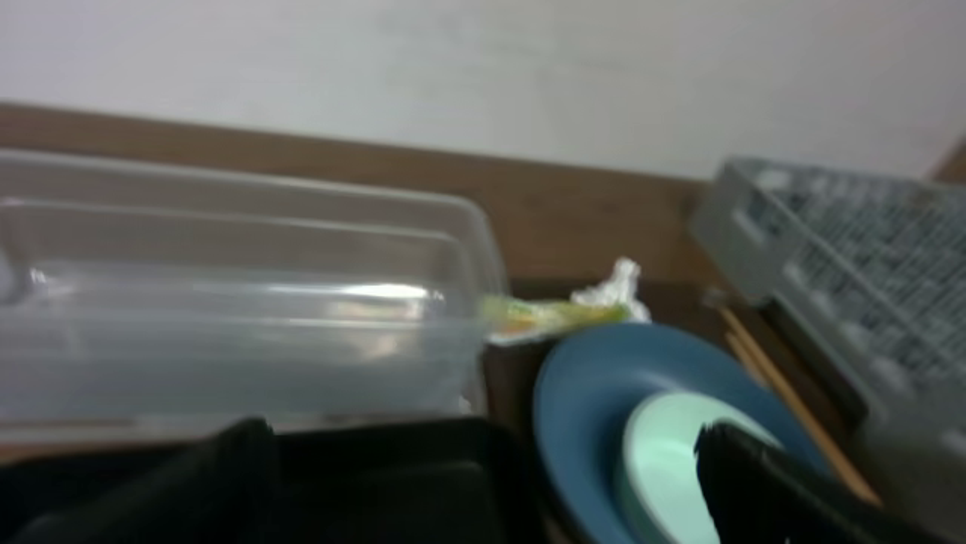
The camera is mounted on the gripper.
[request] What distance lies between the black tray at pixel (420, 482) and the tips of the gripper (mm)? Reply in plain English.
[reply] From the fingertips, the distance to the black tray at pixel (420, 482) comes to 231 mm.
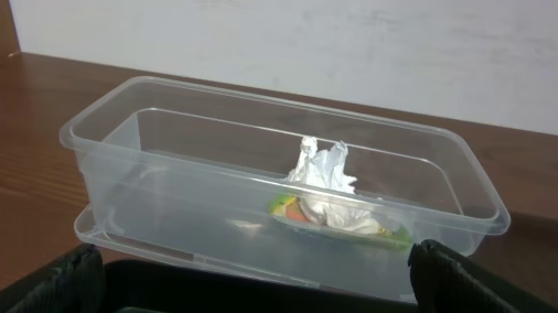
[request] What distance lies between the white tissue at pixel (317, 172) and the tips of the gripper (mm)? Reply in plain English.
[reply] From the fingertips, the distance to the white tissue at pixel (317, 172) comes to 249 mm.
